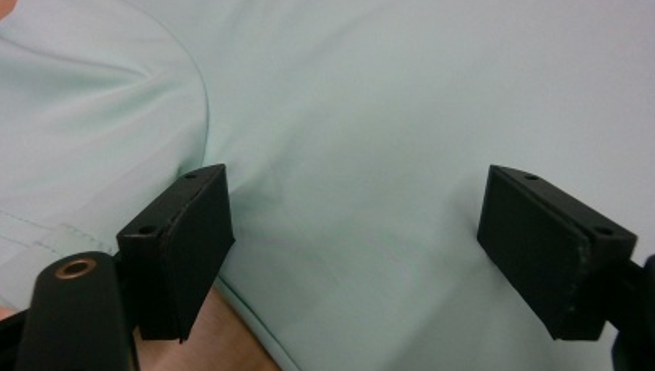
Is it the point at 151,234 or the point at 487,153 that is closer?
the point at 151,234

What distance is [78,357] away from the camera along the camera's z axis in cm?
4.6

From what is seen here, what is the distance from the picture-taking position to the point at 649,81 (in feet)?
0.44

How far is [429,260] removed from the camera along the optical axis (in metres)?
0.10

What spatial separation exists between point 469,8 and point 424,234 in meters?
0.11

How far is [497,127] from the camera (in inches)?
4.95

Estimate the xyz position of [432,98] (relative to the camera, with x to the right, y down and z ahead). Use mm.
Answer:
(40, -33, 132)

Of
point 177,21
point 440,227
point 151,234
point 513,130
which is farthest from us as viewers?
point 177,21

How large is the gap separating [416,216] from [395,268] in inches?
0.71

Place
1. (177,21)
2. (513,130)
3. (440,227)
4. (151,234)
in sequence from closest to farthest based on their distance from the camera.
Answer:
(151,234)
(440,227)
(513,130)
(177,21)

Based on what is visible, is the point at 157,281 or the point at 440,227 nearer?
the point at 157,281

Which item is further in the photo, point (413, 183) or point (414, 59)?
point (414, 59)

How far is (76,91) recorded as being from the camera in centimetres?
13.5

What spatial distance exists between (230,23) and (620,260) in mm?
150

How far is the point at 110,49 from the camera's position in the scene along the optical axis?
0.14m

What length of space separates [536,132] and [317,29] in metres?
0.09

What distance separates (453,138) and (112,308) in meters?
0.11

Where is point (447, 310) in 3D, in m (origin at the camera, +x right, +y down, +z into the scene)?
(0.035, 0.037, 0.103)

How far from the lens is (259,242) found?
102mm

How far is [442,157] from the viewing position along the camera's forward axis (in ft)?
0.35

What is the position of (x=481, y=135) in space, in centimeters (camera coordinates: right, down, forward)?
(5.2, -1.7, 11.9)

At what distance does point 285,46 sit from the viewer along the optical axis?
141 mm

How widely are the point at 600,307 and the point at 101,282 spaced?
9.2cm
